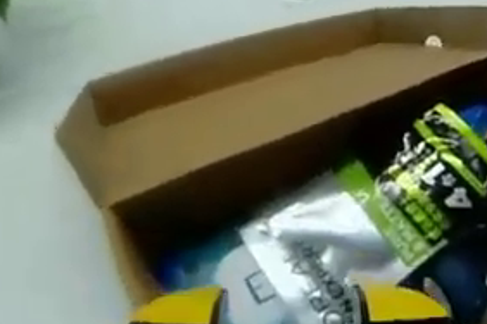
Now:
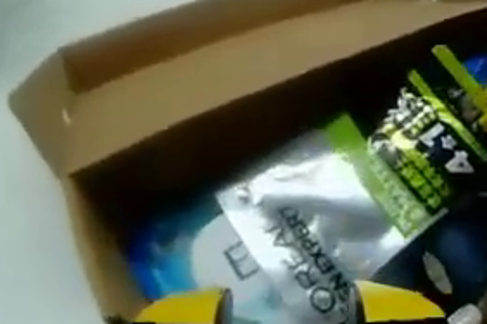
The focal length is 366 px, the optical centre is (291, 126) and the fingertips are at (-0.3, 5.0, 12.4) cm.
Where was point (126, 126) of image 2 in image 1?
[160, 164]
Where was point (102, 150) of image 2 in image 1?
[139, 185]
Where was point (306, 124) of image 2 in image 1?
[323, 167]
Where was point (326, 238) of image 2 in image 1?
[337, 268]
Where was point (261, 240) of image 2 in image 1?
[280, 269]
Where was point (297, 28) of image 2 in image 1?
[314, 72]
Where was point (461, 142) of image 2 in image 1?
[461, 179]
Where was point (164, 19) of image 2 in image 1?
[190, 60]
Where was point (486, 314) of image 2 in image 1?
out of view
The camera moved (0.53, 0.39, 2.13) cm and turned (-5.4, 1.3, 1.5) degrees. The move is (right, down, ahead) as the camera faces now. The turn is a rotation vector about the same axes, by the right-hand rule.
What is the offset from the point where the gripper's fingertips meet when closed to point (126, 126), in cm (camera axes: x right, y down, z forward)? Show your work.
In image 1: (160, 164)
Lens distortion: too large to triangulate
Depth by eye ≈ 15.7 cm
Right of the camera ≈ -7.6 cm
Down from the camera ≈ 0.0 cm
Offset = (right, down, depth) - fingertips = (-7.6, 0.0, 15.7) - (-0.3, 5.0, 12.4) = (-7.3, -5.0, 3.3) cm
Between the fingers? no
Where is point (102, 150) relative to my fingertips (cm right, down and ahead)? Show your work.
In image 1: (139, 185)
Lens distortion: too large to triangulate
Depth by eye ≈ 13.7 cm
Right of the camera ≈ -7.8 cm
Down from the camera ≈ 1.0 cm
Offset = (right, down, depth) - fingertips = (-7.8, 1.0, 13.7) - (-0.3, 5.0, 12.4) = (-7.5, -4.0, 1.3) cm
Between the fingers? no
